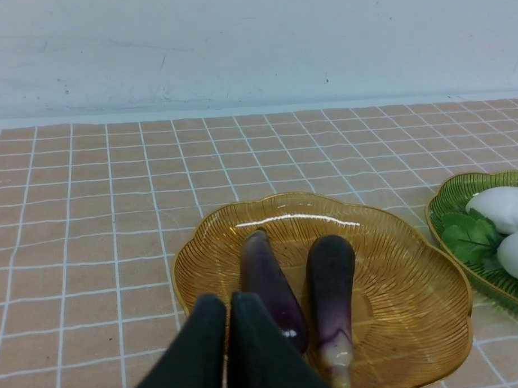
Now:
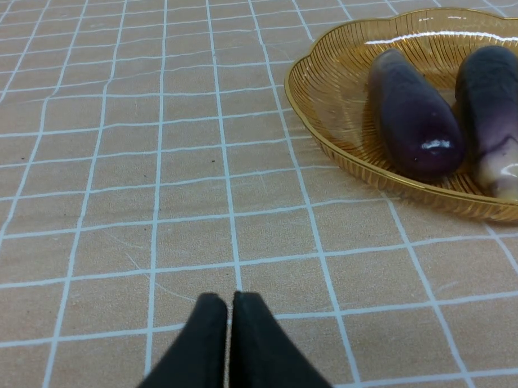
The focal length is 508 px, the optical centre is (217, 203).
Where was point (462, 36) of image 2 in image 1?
[313, 218]
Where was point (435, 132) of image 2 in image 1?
[287, 323]
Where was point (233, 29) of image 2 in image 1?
[131, 191]
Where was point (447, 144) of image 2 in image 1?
[295, 334]
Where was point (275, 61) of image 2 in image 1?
[167, 229]
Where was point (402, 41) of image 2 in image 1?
[267, 222]
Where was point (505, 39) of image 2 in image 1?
[345, 223]
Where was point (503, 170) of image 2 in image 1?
[335, 359]
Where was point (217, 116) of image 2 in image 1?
[115, 288]
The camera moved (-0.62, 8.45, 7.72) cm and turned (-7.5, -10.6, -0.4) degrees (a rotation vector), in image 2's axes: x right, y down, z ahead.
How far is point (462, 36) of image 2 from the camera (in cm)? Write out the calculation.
Same point in image 1: (313, 218)
Lens distortion: small
Corrected for the turn = (313, 218) rotated by (7.5, 10.6, 0.4) degrees = (416, 151)
Disparity in y = 151 - 36 = 115 px
Pixels from centre = 151 - 203 = -52 px
Depth = (focal length · move down - pixels from centre · move ahead) / disparity = (508 · 8.45 - (-52) · 7.72) / 115 = (4292.6 - (-401.44)) / 115 = 4694.04 / 115 = 40.8 cm
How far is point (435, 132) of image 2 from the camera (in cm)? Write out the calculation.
Same point in image 1: (287, 323)
Lens distortion: small
Corrected for the turn = (287, 323) rotated by (7.5, 10.6, 0.4) degrees = (383, 259)
Disparity in y = 259 - 132 = 127 px
Pixels from centre = 259 - 203 = 56 px
Depth = (focal length · move down - pixels from centre · move ahead) / disparity = (508 · 8.45 - 56 · 7.72) / 127 = (4292.6 - 432.32) / 127 = 3860.28 / 127 = 30.4 cm
